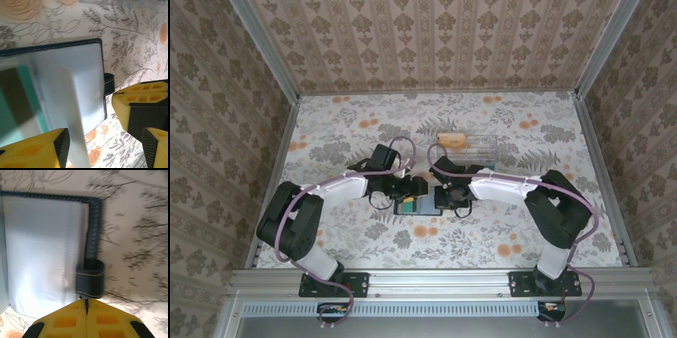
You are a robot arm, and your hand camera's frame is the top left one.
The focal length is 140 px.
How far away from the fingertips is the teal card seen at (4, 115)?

7.0 centimeters in a straight line.

